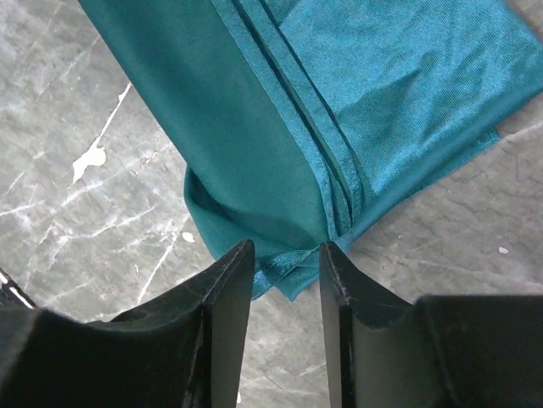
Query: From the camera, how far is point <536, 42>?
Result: about 139 mm
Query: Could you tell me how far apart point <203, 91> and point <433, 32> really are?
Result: about 116 mm
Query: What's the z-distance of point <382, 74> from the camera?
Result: about 167 mm
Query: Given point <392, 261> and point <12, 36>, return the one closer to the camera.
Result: point <392, 261>
